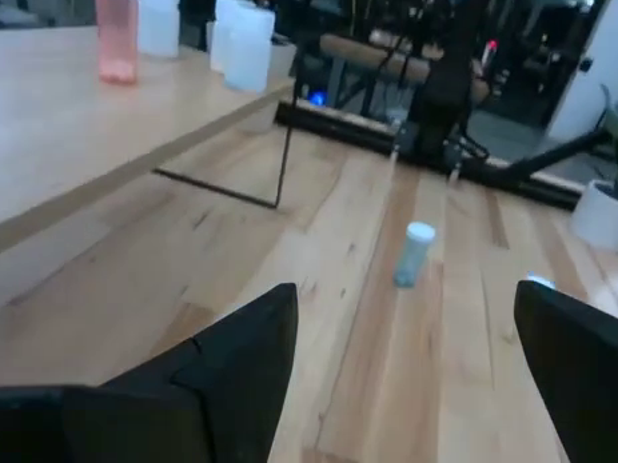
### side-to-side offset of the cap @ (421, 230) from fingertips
right: 4.0 cm

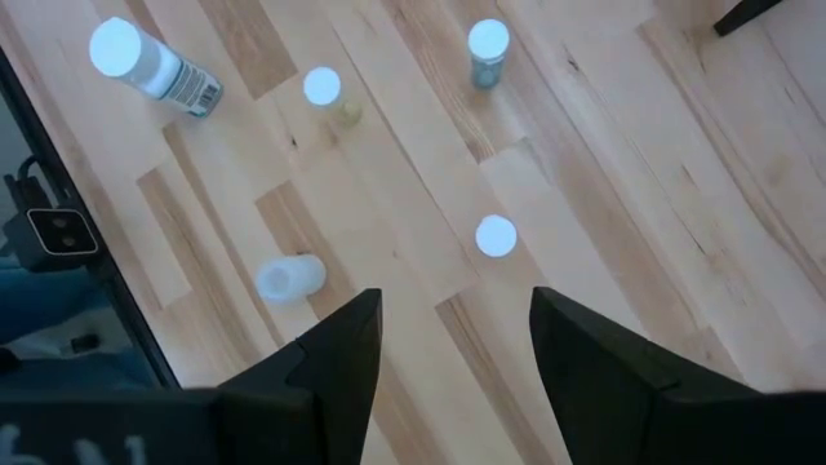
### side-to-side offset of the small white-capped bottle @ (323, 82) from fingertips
left: 7.7 cm

